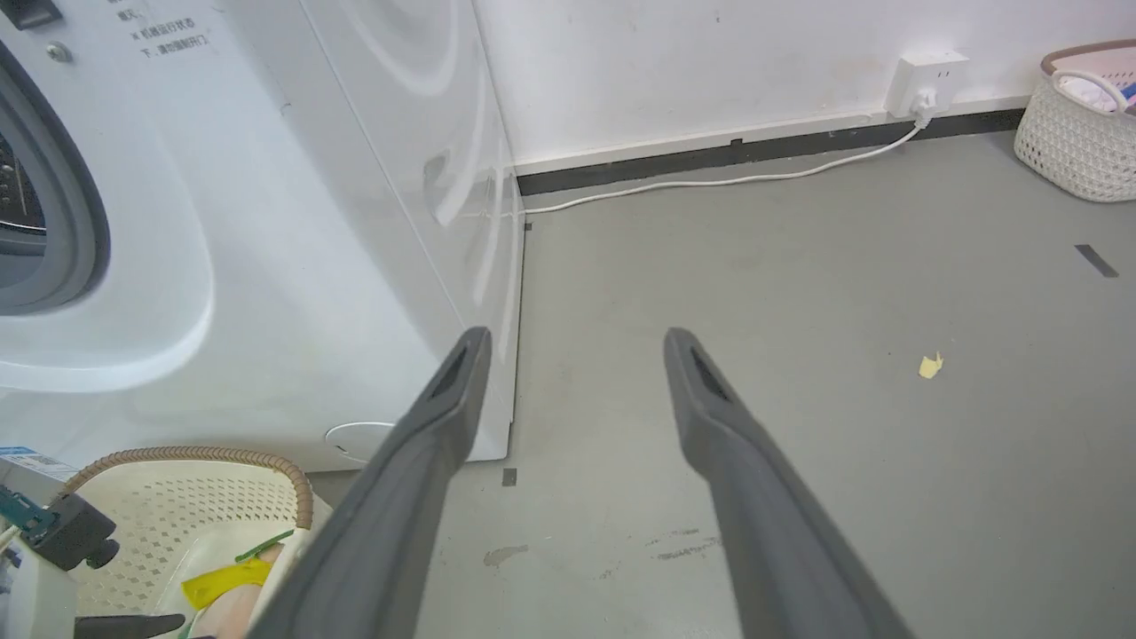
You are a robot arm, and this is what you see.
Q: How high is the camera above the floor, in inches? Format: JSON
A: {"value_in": 19.3}
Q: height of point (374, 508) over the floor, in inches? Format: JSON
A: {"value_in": 16.8}
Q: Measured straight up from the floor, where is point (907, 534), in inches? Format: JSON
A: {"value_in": 0.0}
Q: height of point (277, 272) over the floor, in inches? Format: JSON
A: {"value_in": 13.3}
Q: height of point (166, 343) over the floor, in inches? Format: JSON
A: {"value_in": 10.7}
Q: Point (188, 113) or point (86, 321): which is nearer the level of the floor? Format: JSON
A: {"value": "point (86, 321)"}
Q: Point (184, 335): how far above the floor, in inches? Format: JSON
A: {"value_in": 11.0}
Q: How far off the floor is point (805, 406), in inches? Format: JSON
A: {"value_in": 0.0}
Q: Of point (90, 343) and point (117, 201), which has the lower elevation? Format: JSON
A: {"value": "point (90, 343)"}
